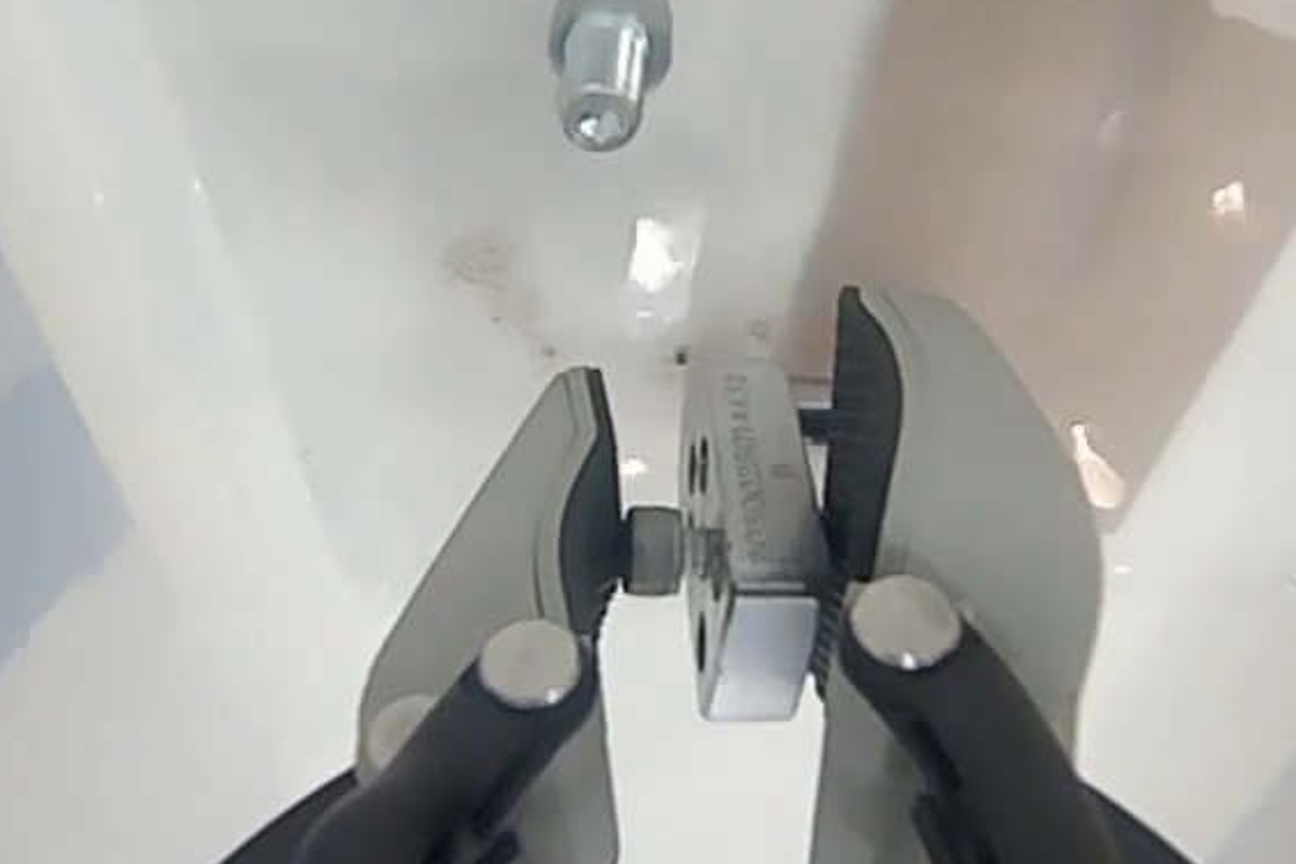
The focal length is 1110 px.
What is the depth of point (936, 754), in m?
0.079
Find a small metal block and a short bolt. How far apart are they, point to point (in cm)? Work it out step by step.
Small metal block: pixel (745, 566), depth ~ 10.9 cm
Short bolt: pixel (612, 56), depth ~ 11.3 cm
Offset in the image plane ~ 5.4 cm
Depth offset = 11.3 - 10.9 = 0.4 cm
Total distance = sqrt(offset in the image plane**2 + depth offset**2) = sqrt(5.4**2 + 0.4**2) = 5.4 cm
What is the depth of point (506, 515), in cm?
10.6
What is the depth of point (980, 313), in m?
0.148
